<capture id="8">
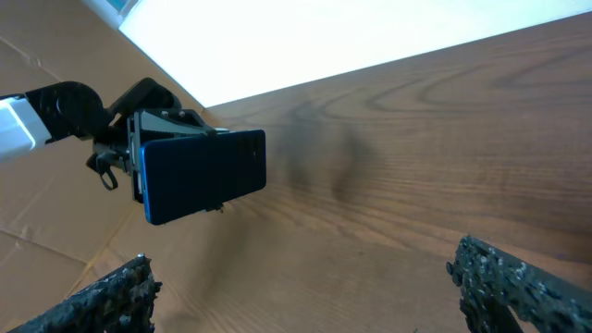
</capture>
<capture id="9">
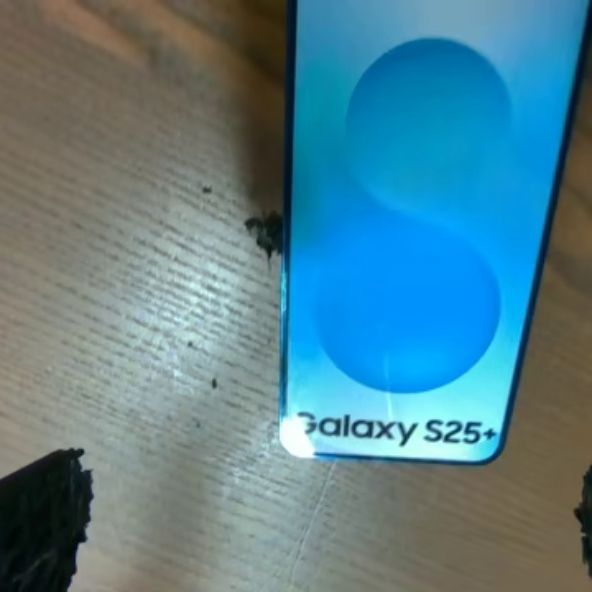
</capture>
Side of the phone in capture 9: right.
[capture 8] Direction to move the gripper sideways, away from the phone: right.
